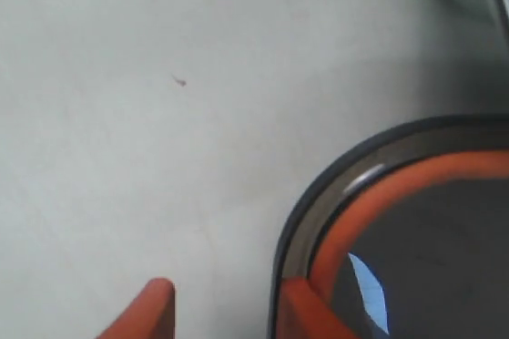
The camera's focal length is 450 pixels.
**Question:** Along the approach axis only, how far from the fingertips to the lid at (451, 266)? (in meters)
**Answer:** 0.033 m

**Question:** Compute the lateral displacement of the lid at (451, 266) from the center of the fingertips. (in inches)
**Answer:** 3.0 in to the right

